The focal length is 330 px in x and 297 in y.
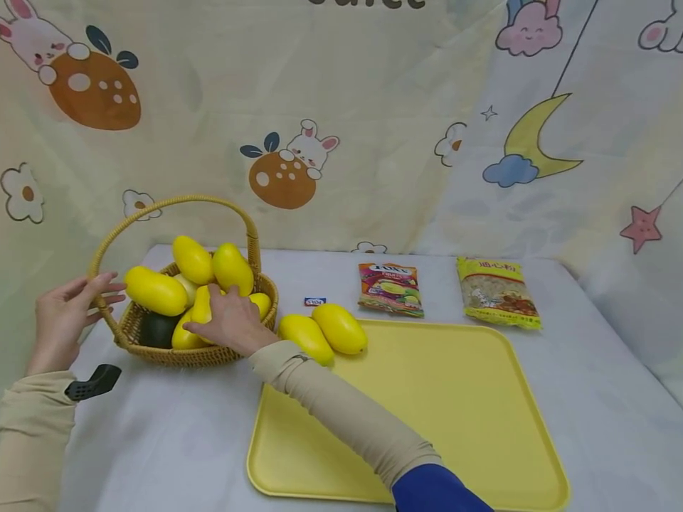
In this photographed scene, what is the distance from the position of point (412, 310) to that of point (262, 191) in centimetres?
40.3

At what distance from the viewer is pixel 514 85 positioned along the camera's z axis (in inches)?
21.70

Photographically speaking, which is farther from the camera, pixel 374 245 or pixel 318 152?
pixel 374 245

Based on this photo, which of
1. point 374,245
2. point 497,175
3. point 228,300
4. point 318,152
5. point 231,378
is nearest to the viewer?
point 228,300

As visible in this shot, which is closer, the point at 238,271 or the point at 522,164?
the point at 238,271

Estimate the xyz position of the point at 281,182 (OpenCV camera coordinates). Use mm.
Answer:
(-120, -162, 656)

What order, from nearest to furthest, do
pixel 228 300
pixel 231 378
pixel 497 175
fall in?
pixel 228 300 < pixel 231 378 < pixel 497 175

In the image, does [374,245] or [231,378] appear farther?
[374,245]

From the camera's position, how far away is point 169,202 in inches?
16.93

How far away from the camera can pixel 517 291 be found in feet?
2.230

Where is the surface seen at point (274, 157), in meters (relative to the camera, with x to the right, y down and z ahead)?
(-0.125, -0.205, 0.618)

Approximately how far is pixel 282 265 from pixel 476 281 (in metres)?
0.432

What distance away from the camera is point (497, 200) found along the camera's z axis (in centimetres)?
70.9

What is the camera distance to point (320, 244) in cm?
79.8

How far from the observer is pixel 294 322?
588 millimetres

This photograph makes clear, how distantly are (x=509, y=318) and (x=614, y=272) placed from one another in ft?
0.878

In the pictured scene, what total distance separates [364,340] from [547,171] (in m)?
0.515

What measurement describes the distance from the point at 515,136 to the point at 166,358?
0.727 metres

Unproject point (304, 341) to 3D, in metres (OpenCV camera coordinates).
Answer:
(-0.063, 0.161, 0.563)

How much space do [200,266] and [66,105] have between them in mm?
353

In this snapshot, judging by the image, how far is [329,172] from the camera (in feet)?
2.063

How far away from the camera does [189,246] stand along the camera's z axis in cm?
60.7

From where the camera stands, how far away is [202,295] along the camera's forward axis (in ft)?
1.708
